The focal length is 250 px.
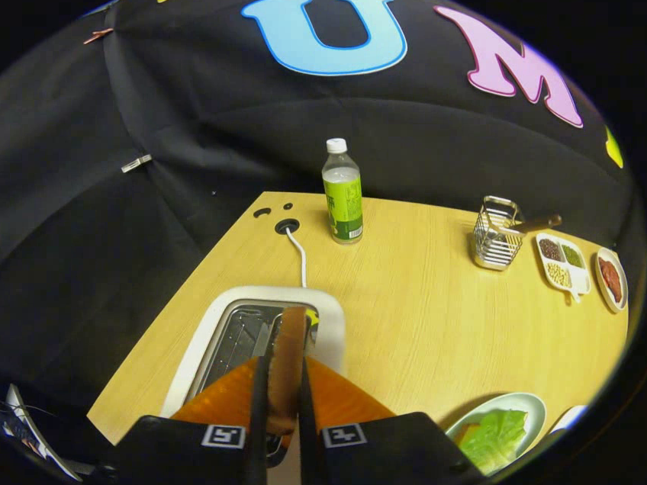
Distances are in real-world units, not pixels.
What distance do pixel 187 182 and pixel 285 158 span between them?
367mm

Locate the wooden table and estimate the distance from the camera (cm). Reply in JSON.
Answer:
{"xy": [423, 313], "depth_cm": 33.8}

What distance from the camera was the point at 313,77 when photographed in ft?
1.387

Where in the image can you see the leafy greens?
(496,436)

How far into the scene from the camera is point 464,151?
1.478ft

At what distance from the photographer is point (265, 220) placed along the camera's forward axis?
0.590 metres

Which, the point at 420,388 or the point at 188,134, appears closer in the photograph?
the point at 420,388

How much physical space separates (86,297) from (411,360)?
82.0 centimetres

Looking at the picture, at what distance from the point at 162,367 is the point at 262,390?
0.345 metres

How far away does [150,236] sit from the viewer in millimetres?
683

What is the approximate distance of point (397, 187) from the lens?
1.908 ft

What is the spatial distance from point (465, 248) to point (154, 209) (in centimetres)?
88.1

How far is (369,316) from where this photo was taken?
0.348 metres

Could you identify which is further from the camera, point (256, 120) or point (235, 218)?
point (235, 218)

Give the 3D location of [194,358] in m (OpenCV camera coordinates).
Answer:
(-0.100, 0.106, 0.160)

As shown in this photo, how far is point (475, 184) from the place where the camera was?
1.628ft

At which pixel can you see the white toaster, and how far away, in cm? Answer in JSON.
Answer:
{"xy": [328, 313], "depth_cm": 18.1}

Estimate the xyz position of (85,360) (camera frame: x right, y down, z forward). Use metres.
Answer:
(-0.710, 0.401, 0.405)

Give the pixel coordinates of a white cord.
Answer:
(303, 268)

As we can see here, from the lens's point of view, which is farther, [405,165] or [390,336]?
[405,165]

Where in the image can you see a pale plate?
(526, 404)

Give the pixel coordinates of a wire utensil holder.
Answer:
(496, 233)

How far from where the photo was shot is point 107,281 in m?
0.535
